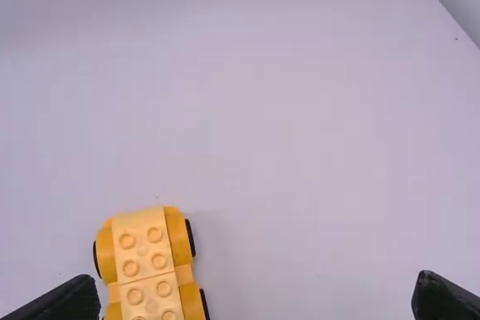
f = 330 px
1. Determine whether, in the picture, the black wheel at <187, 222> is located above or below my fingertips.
above
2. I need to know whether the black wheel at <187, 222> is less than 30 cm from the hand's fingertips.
yes
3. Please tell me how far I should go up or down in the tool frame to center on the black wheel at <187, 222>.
down 5.5 cm
